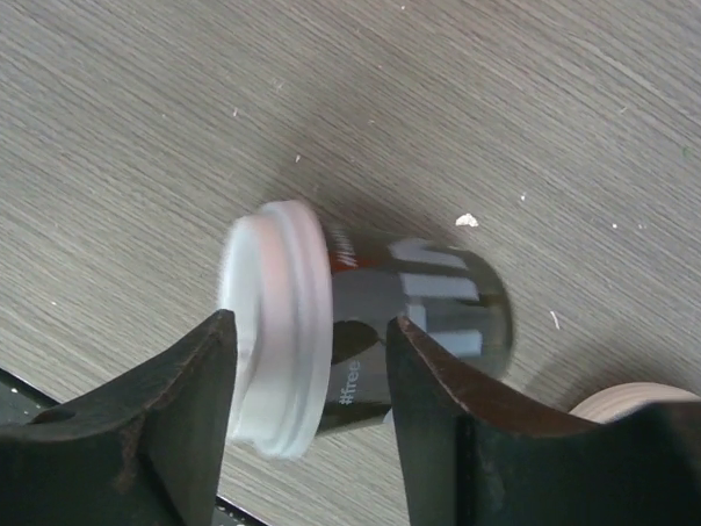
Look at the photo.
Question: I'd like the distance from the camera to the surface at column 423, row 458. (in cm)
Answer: Roughly 10 centimetres.

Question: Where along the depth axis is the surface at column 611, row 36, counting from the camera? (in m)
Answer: Roughly 0.22 metres.

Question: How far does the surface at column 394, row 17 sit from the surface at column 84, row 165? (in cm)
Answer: Roughly 16 centimetres.

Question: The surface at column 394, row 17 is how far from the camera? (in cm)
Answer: Roughly 22 centimetres.

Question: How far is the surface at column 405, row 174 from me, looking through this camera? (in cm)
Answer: Roughly 23 centimetres.

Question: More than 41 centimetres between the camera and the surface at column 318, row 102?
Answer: No.

